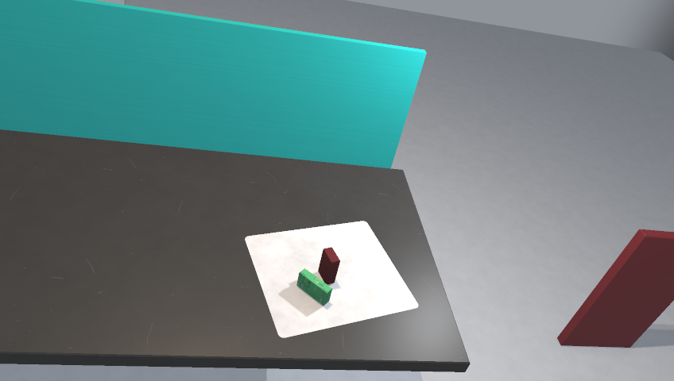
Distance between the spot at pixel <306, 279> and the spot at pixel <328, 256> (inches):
2 inches
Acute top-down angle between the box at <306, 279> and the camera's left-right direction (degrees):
38°
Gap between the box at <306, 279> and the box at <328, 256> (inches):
1 inch
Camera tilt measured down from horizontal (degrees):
37°
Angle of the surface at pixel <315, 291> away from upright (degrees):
0°
